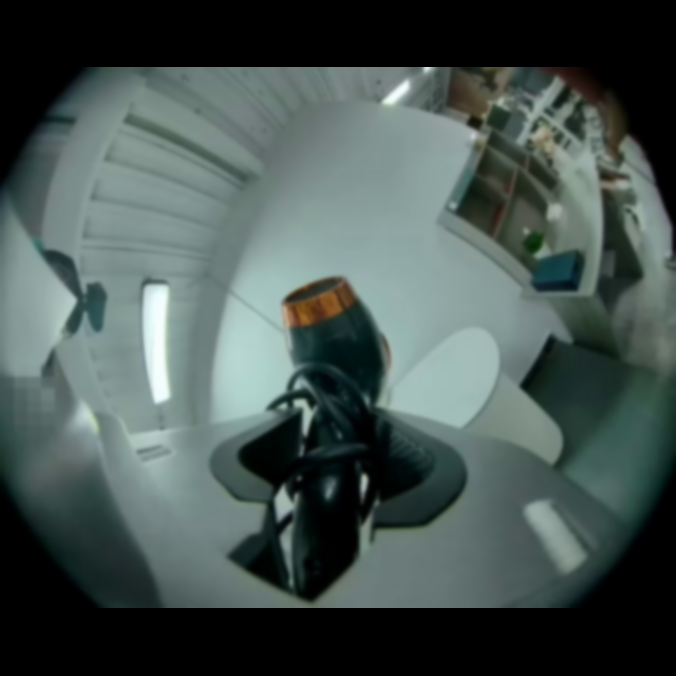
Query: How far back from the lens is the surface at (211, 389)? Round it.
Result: 62 inches.
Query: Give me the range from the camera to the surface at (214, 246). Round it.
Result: 45 inches.
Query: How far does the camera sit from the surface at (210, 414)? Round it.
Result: 70 inches.
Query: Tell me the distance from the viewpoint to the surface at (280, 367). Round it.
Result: 43 inches.
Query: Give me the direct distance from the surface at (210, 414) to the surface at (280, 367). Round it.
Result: 72 inches.
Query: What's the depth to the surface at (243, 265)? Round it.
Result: 41 inches.
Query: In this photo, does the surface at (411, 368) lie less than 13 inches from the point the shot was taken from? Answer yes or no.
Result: No.
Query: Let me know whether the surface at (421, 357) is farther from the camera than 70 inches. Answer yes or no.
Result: No.
